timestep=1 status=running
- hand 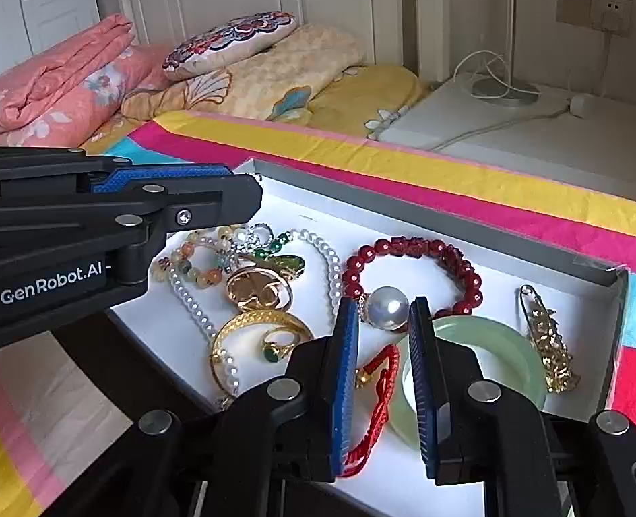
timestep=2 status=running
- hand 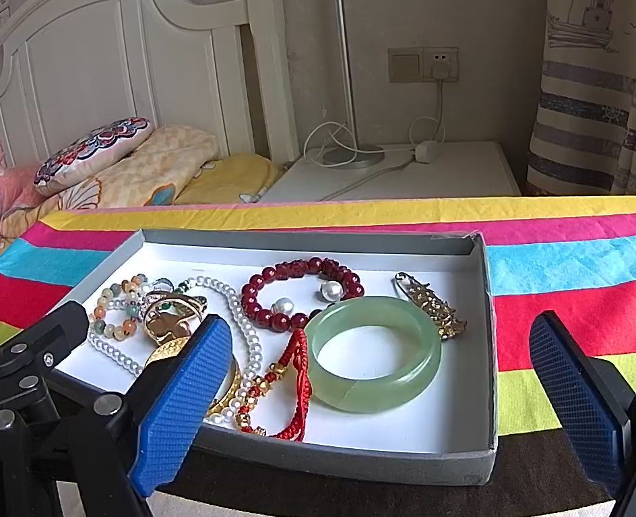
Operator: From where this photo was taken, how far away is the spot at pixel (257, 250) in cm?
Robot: 32.6 cm
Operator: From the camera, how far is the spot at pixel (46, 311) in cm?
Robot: 32.0 cm
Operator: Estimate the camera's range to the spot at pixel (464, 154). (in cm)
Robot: 90.1 cm
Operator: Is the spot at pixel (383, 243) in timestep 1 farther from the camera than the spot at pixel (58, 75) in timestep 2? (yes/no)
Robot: no
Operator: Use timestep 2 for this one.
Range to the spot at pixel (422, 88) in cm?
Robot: 95.2 cm
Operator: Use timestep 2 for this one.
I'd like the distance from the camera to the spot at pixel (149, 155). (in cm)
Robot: 96.7 cm
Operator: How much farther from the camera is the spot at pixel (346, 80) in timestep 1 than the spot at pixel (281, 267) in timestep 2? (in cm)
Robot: 62.3 cm
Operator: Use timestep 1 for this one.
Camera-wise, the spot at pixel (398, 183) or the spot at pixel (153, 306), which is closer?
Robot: the spot at pixel (153, 306)
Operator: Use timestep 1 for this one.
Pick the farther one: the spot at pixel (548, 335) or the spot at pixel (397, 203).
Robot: the spot at pixel (397, 203)
